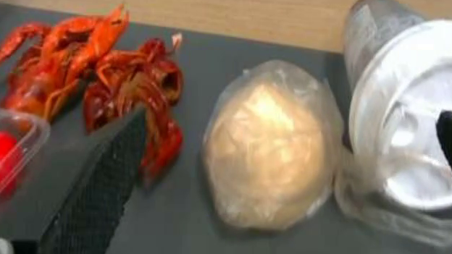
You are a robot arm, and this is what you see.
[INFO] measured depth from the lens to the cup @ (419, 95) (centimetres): 18.3
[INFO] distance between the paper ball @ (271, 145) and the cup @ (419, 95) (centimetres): 8.2
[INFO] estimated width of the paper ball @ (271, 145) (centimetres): 9.1
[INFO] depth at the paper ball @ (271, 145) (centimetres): 20.1
